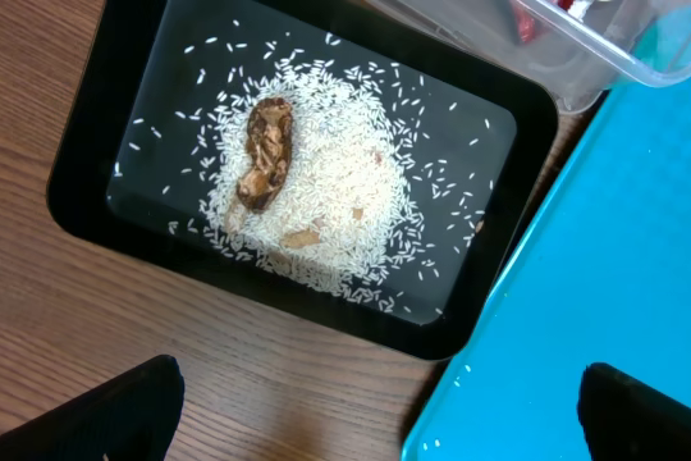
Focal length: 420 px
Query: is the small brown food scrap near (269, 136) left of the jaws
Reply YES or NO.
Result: YES
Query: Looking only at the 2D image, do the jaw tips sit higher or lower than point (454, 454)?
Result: Higher
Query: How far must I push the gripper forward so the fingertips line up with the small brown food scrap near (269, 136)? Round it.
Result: 18 centimeters
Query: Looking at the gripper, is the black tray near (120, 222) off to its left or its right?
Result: Left
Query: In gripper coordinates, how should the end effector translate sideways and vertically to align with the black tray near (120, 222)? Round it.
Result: 18 centimeters left / 5 centimeters down
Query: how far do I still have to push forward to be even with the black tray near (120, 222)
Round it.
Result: 18 centimeters
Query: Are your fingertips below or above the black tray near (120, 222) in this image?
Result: Below
